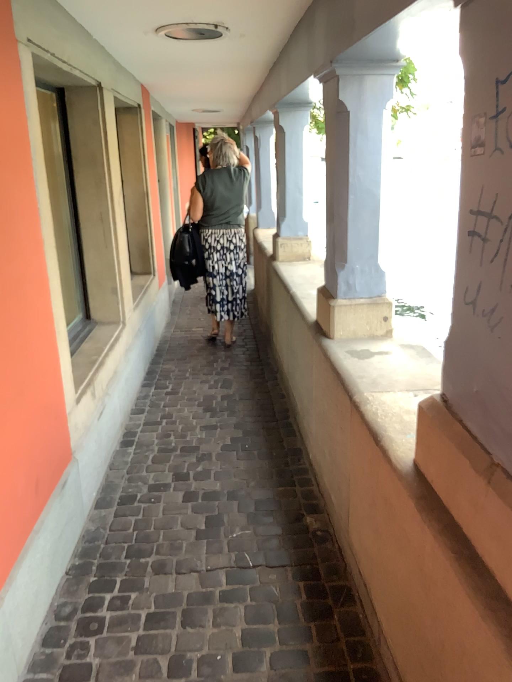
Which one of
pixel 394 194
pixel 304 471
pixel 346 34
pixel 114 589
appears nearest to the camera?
pixel 346 34

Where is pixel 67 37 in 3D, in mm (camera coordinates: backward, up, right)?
(-2562, 1326, -842)

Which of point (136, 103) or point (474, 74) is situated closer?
point (474, 74)

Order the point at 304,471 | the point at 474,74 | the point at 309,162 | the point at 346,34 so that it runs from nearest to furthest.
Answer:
the point at 474,74, the point at 346,34, the point at 304,471, the point at 309,162

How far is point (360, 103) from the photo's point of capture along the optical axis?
2.26m

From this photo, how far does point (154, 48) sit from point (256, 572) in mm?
2869

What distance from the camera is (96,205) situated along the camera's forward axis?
331 centimetres

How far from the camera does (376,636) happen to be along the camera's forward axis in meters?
1.70

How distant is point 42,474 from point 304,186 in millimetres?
3084

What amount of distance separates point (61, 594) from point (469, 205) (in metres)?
1.82

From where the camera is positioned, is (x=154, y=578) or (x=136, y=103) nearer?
(x=154, y=578)

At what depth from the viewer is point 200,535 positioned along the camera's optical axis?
7.57 feet

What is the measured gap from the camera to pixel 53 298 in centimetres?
207

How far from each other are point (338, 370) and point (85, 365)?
51.2 inches

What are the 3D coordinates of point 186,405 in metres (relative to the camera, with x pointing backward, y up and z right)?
(-3.55, -0.44, -0.42)

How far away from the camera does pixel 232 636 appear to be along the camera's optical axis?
71.3 inches

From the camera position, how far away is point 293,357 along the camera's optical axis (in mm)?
3252

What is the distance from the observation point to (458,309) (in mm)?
1289

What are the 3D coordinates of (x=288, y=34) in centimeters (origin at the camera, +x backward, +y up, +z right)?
(-314, 164, 18)

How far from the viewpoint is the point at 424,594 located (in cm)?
132

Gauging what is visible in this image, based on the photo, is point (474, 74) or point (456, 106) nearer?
point (474, 74)

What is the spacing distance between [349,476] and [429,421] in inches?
29.0

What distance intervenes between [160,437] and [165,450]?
0.16 m
